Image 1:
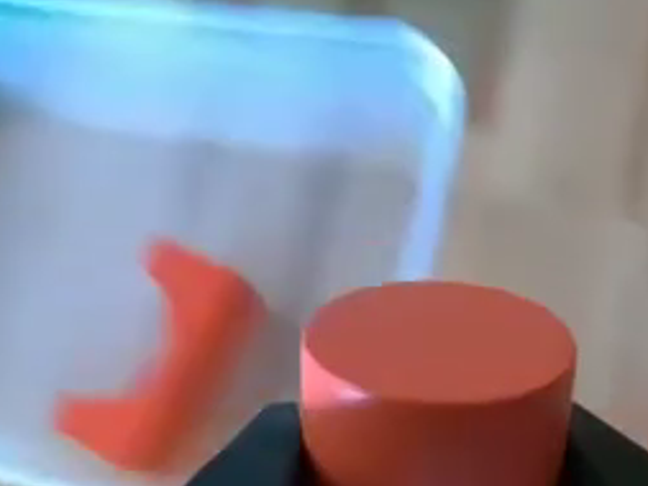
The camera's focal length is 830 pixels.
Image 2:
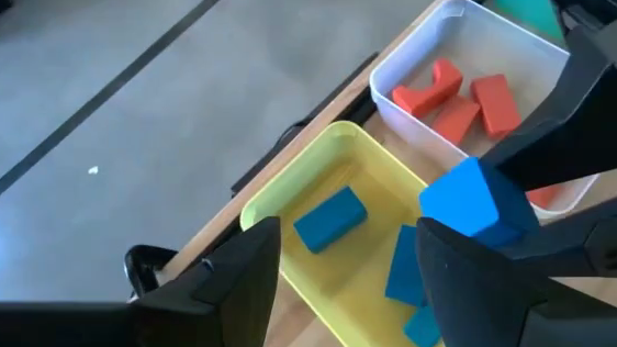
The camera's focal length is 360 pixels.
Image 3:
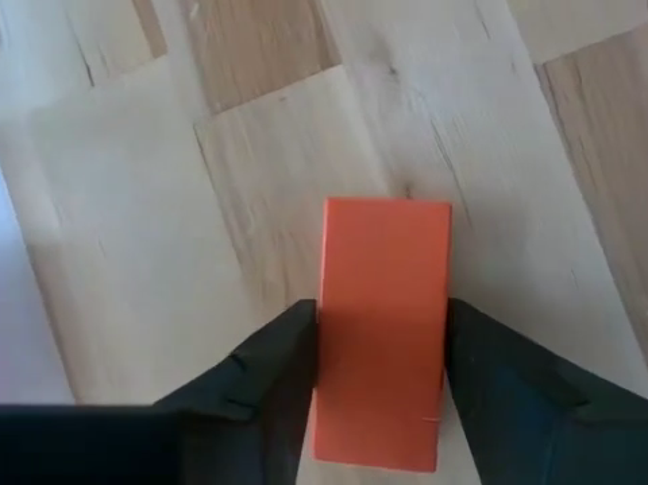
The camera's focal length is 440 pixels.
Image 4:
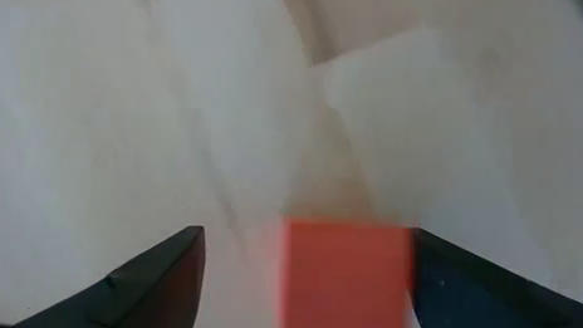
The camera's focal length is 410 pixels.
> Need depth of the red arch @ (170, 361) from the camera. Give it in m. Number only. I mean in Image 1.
0.224
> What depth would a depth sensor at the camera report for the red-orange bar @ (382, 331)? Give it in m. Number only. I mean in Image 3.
0.096
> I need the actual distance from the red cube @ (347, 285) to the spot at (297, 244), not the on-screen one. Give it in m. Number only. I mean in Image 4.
0.015
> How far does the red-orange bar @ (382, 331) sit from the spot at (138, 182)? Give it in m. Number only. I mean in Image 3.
0.078
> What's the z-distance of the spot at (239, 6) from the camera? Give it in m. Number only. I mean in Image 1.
0.298
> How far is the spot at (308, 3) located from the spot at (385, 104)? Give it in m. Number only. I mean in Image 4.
0.042
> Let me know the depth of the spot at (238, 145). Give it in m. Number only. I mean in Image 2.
1.397
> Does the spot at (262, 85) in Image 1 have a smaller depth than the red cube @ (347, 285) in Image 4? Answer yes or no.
no
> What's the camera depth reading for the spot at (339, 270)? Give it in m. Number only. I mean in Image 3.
0.098
